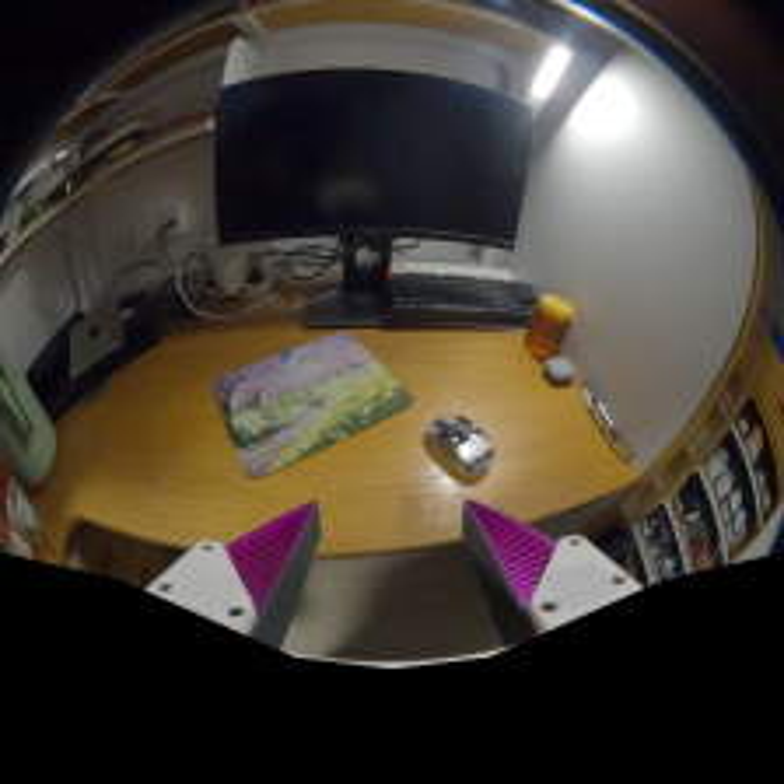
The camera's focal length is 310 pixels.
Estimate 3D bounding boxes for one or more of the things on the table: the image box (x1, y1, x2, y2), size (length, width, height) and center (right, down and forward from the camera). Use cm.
1. computer mouse: [424, 413, 494, 476], [9.4, 5.4, 3.1], [9.0, 7.1, 38.9] cm

